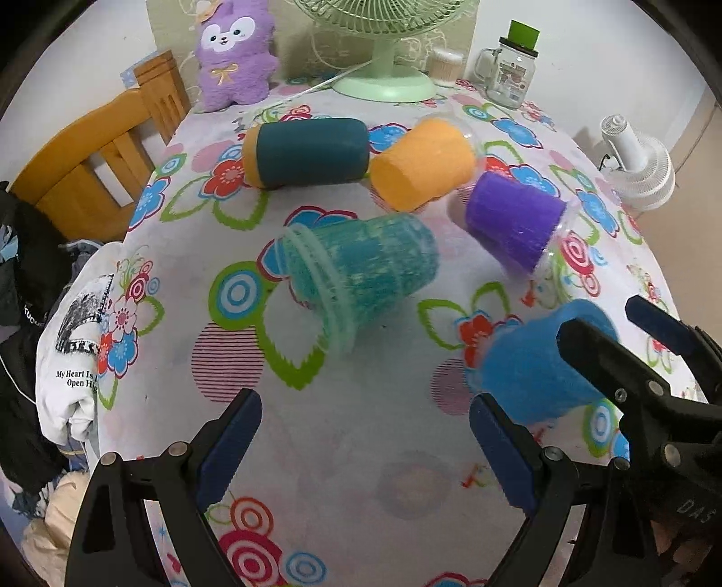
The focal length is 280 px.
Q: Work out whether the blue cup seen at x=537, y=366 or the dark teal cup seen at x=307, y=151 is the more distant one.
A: The dark teal cup
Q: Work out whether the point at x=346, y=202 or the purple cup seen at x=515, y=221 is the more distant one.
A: The point at x=346, y=202
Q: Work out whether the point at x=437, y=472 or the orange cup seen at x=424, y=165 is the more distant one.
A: The orange cup seen at x=424, y=165
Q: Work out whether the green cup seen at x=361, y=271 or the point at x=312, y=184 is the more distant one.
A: The point at x=312, y=184
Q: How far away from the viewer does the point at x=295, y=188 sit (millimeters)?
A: 238mm
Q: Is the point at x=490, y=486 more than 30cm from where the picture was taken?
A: No
